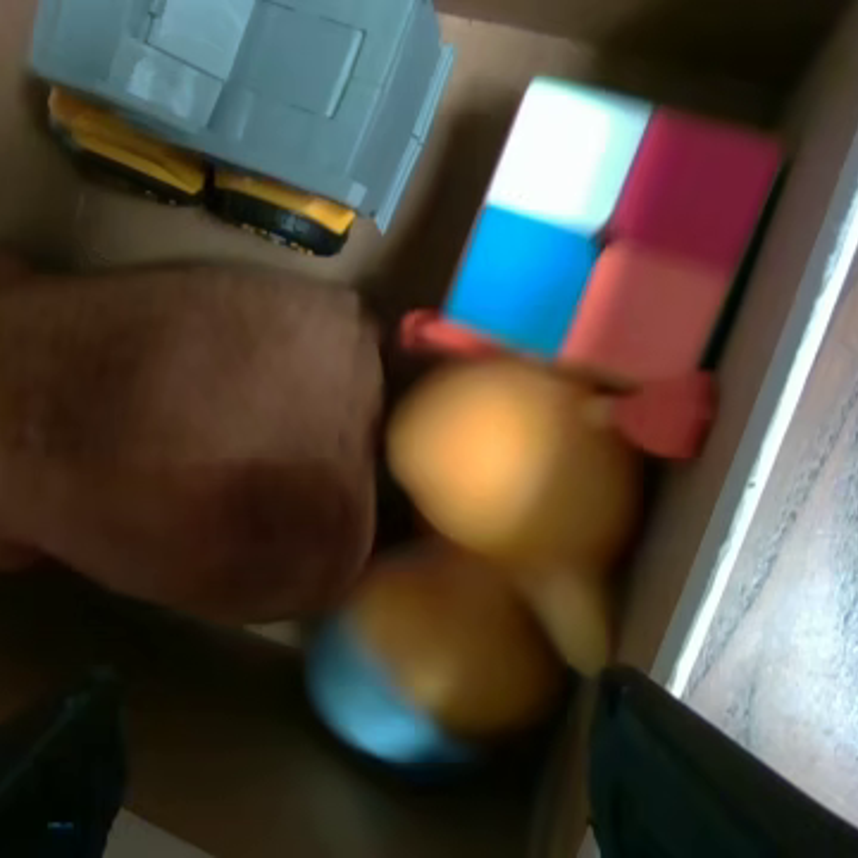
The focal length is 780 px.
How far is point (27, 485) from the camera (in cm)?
14.5
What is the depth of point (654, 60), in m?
0.19
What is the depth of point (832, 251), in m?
0.09
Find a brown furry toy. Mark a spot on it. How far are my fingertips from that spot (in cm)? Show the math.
Where the fingertips would meet: at (336, 704), depth ≈ 9.5 cm
Brown furry toy: at (144, 401), depth ≈ 14.2 cm
Forward = object depth - fingertip depth = 14.2 - 9.5 = 4.7 cm
Right of the fingertips ≈ -3.6 cm
Down from the fingertips ≈ -3.9 cm
Total distance = √(forward² + right² + down²) = √(4.7² + (-3.6)² + (-3.9)²) = 7.1 cm
